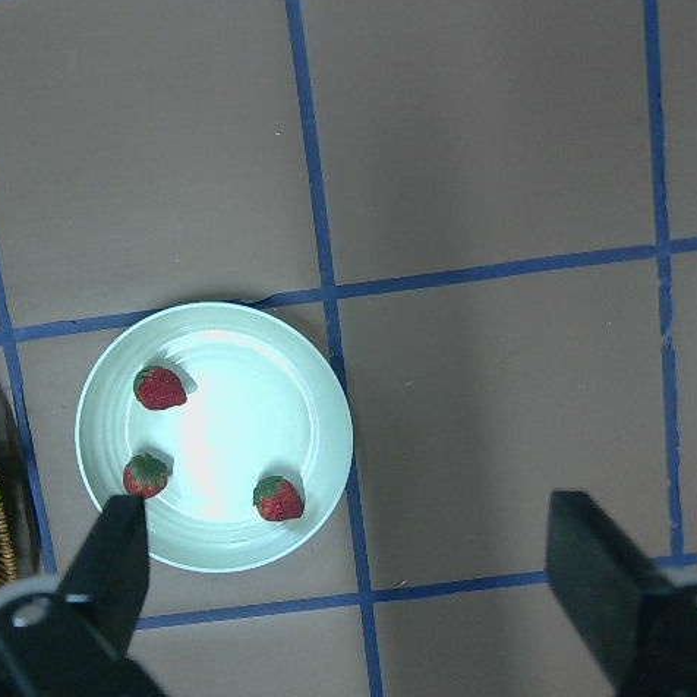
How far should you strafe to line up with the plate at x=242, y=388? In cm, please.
6 centimetres to the left.
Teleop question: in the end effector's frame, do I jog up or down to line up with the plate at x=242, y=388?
Down.
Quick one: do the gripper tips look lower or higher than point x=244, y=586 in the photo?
Higher.
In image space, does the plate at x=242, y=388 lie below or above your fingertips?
Above.
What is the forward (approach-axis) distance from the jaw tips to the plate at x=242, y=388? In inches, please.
13 inches.
